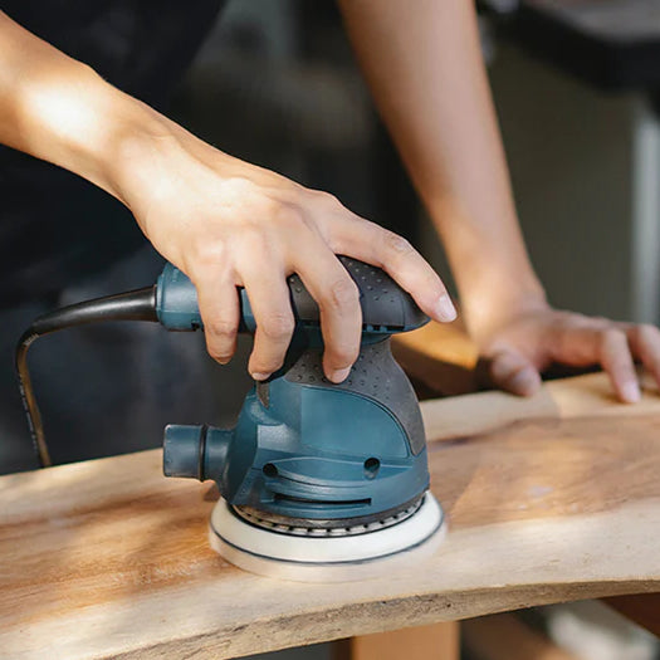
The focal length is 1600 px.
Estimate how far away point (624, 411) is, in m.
1.068
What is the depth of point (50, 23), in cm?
116.3
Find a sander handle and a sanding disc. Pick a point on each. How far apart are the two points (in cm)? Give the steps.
Sander handle: pixel (304, 307), depth ≈ 84.8 cm
Sanding disc: pixel (324, 548), depth ≈ 88.4 cm
Difference across the image ≈ 13.3 cm
Depth difference = 88.4 - 84.8 = 3.6 cm
Total distance = sqrt(difference across the image^2 + depth difference^2) = sqrt(13.3^2 + 3.6^2) = 13.8 cm
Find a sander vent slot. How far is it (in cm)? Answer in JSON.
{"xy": [322, 502], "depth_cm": 88.5}
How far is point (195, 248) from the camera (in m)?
0.844
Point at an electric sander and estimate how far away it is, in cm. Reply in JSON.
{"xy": [296, 438], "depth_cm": 87.8}
